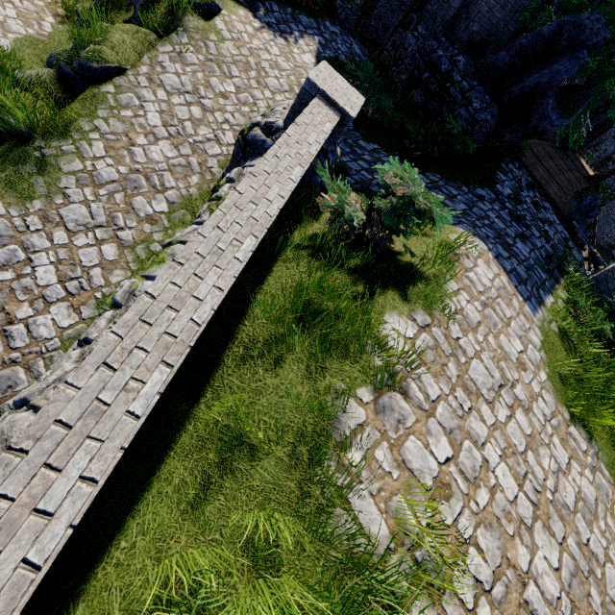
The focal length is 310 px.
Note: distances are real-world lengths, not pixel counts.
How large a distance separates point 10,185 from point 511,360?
28.2ft

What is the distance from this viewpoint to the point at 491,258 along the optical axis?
579 cm

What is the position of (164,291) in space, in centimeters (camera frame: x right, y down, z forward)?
(-109, -12, 234)

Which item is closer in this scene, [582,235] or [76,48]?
[76,48]

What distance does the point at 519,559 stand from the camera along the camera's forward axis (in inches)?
117

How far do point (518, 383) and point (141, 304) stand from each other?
4.84 metres

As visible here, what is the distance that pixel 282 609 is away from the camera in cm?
189

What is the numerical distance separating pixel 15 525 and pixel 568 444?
605 cm

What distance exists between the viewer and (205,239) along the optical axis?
273 cm

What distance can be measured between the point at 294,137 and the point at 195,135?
13.4ft

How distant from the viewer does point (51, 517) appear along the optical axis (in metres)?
1.56

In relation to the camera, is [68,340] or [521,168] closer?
[68,340]

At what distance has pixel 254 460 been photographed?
2.58 m

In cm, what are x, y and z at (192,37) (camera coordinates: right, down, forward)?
(-287, -673, 768)

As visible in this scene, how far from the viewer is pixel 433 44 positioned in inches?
387

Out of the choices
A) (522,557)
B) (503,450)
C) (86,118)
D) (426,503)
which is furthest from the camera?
(86,118)

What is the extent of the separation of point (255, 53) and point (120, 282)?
24.8 feet

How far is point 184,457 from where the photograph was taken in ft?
8.57

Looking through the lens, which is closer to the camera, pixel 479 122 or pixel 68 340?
pixel 68 340

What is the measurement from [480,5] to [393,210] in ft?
31.7

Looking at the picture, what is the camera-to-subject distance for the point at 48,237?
5281 mm

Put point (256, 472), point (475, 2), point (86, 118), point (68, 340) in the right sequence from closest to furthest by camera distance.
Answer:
point (256, 472), point (68, 340), point (86, 118), point (475, 2)

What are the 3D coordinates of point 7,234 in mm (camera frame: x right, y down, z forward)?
(-4921, -1189, 5039)
